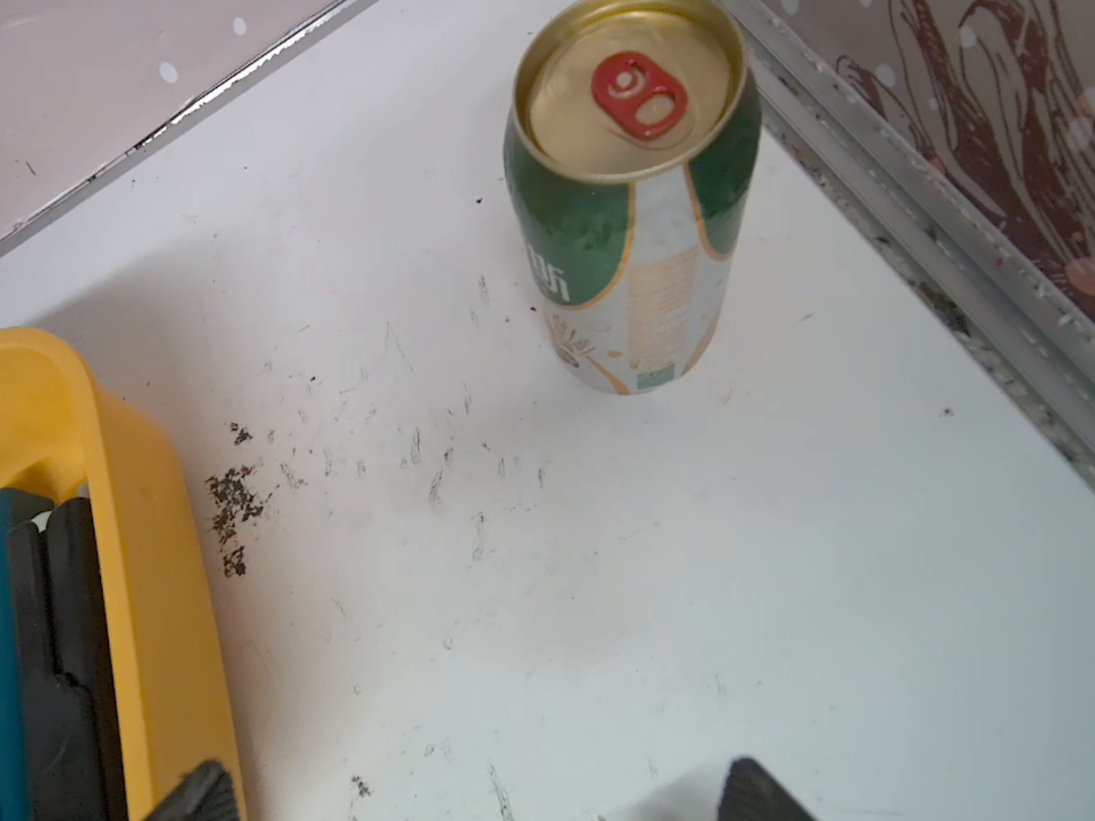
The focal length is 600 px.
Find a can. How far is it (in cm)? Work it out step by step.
Position in the image: (632, 131)
Opposite edges: (504, 166), (743, 206)
Size in the image = √((743 - 504)² + (206 - 166)²) = 242 px
Real size ≈ 6.0 cm
Distance = focal length × real size / size in the image = 600 × 6.0 / 242 = 14.9 cm
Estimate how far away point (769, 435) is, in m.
0.224
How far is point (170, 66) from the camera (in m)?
0.360
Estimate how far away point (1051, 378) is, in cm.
22.9
